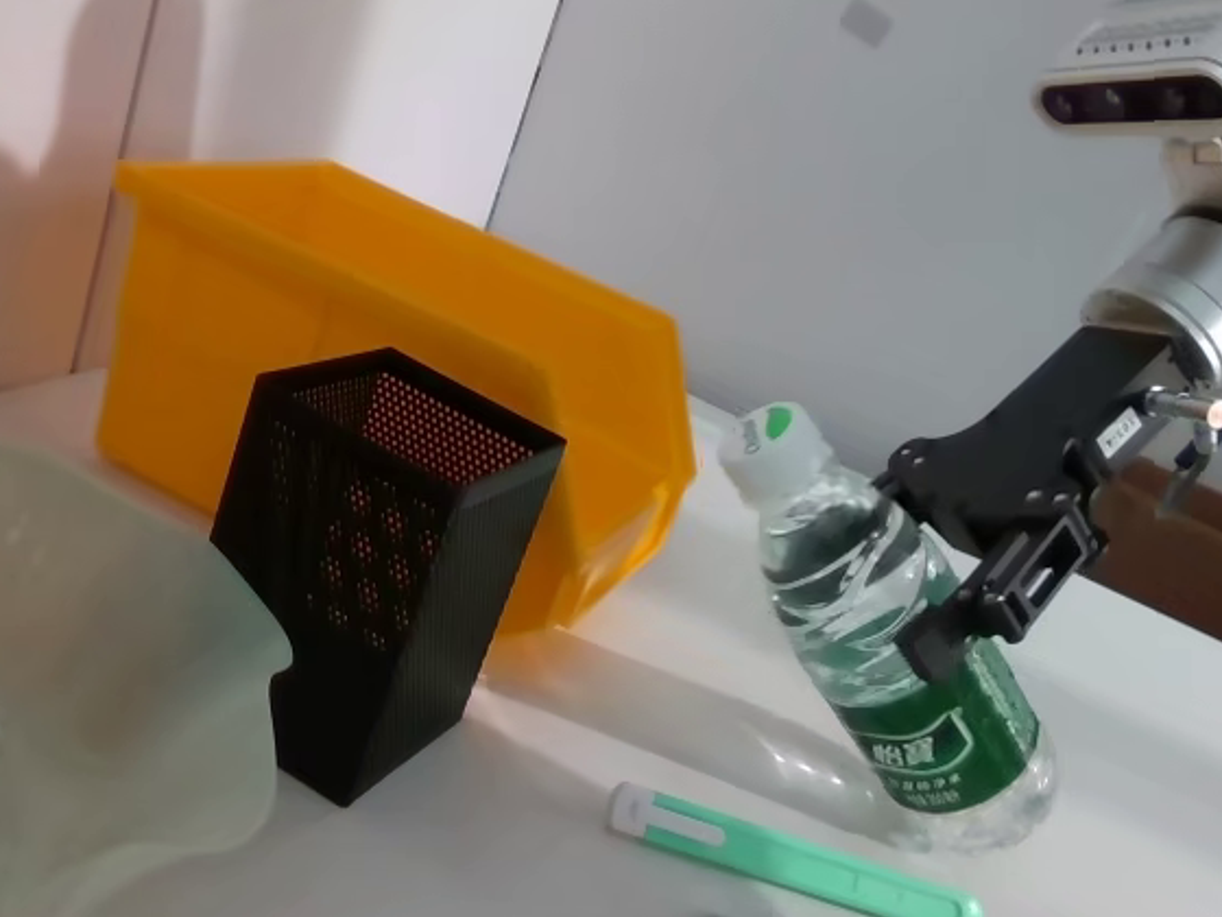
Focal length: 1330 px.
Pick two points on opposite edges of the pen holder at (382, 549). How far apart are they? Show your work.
Actual size ≈ 9.5 cm
Edge pixels: (217, 519), (495, 628)
Size in the image = √((495 - 217)² + (628 - 519)²) = 299 px
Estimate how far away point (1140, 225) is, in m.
0.822
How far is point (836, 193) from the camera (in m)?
0.873
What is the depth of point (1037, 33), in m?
0.813
